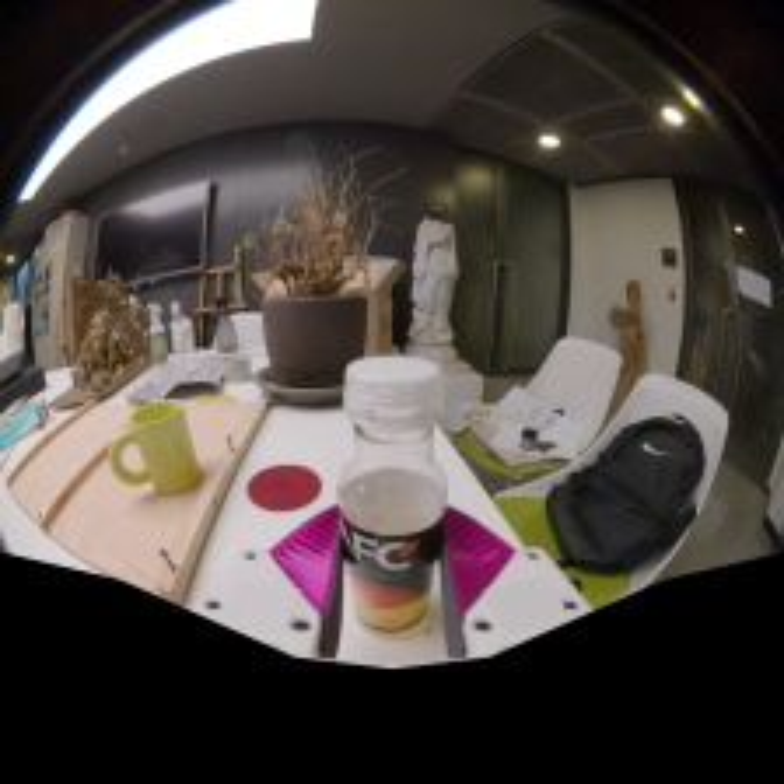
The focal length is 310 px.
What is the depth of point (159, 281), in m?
2.06
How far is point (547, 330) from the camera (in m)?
3.55
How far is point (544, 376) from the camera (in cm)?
124.4
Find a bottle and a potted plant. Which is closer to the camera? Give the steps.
Bottle: at (393, 491), depth ≈ 10.1 cm
Potted plant: at (313, 253), depth ≈ 58.7 cm
Compare the depths: 10.1 < 58.7
Answer: bottle
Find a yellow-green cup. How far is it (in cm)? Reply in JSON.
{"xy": [159, 432], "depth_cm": 25.8}
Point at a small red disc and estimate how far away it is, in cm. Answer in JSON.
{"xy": [281, 488], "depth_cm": 32.9}
